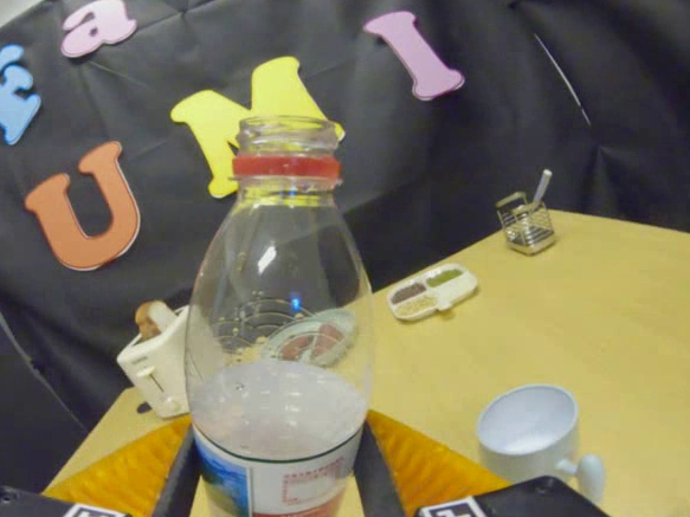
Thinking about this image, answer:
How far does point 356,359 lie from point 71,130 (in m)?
1.038

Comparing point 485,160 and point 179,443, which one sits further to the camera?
point 485,160

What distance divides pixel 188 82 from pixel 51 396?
1027 mm

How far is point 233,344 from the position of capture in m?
0.094

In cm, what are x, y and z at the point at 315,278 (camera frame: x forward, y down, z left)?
(9.9, 0.6, 0.7)

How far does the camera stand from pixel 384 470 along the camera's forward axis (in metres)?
0.099

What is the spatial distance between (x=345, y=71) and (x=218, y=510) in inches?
38.07

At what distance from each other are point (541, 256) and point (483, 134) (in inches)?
16.28

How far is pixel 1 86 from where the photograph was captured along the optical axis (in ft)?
2.309

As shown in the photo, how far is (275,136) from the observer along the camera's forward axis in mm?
96

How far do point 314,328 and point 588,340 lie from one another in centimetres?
43.8

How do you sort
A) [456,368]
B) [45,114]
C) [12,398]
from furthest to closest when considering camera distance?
[45,114] > [12,398] > [456,368]

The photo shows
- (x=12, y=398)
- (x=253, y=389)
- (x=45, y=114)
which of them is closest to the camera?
(x=253, y=389)

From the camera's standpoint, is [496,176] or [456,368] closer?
[456,368]

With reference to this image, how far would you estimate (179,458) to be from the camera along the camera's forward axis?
9.9 centimetres

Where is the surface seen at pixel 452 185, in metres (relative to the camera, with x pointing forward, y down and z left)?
(0.890, -0.198, -0.262)

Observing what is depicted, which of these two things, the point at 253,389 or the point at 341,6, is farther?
the point at 341,6

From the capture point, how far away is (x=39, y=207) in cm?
75.3

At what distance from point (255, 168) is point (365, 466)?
0.364ft

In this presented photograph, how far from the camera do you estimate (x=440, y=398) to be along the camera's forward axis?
411 millimetres

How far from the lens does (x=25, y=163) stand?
74.2cm

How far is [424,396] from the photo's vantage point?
1.395ft

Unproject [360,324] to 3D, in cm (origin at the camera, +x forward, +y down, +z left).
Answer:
(10.6, 2.1, -0.5)
